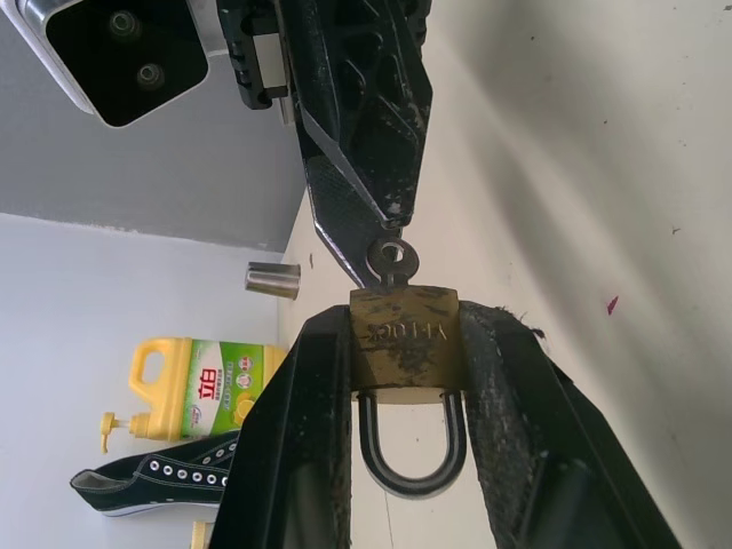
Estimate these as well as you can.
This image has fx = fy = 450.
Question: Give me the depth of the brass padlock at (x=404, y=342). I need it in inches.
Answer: around 4 inches

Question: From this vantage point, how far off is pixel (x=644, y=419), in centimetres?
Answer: around 14 centimetres

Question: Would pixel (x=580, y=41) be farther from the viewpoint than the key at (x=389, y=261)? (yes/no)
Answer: yes

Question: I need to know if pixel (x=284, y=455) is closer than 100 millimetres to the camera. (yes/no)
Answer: yes

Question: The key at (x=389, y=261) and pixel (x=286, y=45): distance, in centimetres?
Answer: around 6 centimetres

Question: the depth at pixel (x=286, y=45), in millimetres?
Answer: around 104 millimetres

